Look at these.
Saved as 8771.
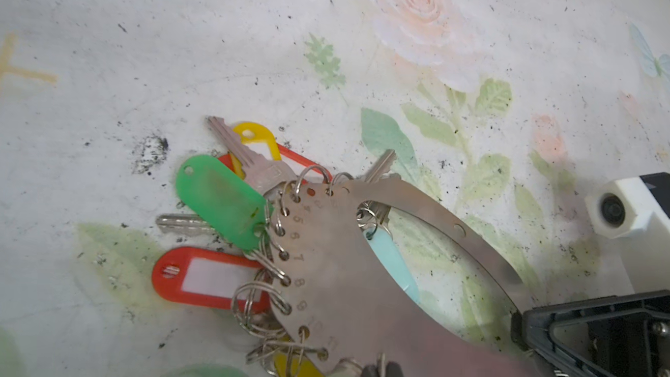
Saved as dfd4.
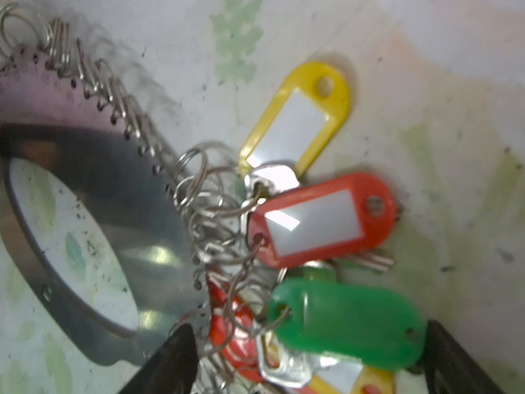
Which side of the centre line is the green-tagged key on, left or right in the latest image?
right
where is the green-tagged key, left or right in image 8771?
left
